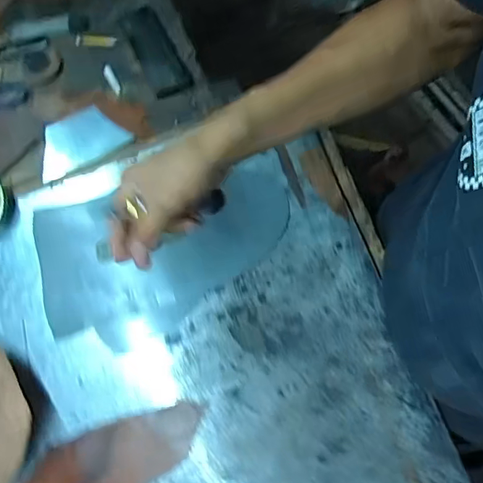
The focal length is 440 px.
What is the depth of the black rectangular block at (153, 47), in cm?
60.8
